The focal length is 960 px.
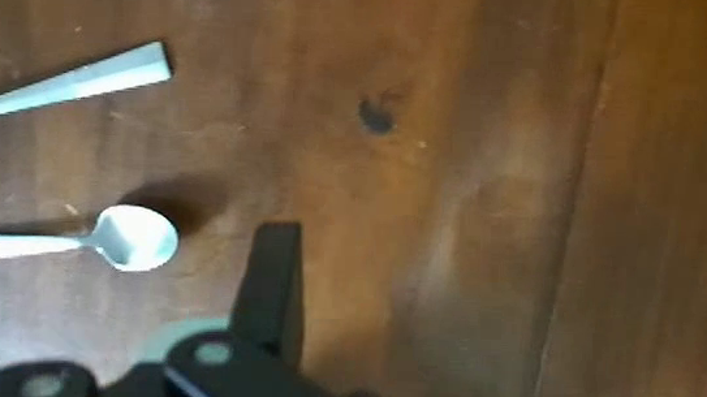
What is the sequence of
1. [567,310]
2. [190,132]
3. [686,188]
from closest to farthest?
[686,188]
[567,310]
[190,132]

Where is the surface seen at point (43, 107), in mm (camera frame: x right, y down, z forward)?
(-162, -48, 505)

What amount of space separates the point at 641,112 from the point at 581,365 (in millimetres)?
123

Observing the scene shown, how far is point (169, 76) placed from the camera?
47.6cm

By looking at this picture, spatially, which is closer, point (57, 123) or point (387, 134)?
point (387, 134)

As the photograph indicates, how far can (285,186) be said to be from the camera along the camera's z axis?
473 mm

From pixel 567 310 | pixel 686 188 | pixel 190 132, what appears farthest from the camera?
pixel 190 132

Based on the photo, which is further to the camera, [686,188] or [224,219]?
[224,219]

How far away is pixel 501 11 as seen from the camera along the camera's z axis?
416 millimetres

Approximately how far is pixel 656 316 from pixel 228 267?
212 millimetres

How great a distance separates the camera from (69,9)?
0.48 meters

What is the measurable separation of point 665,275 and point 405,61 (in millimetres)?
151

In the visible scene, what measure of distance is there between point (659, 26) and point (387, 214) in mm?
152

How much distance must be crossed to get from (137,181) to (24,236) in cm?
8.0

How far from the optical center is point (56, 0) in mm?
485

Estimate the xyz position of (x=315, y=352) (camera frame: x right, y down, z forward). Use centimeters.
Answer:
(-1.9, 7.8, 49.3)

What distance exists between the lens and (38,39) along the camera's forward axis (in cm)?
49.5

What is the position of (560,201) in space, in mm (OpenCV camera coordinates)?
(94, 1, 430)

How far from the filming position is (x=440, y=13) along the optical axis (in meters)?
0.42

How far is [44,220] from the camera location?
1.721 feet

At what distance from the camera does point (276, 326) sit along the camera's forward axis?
0.13 m

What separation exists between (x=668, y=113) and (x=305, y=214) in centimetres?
17.9
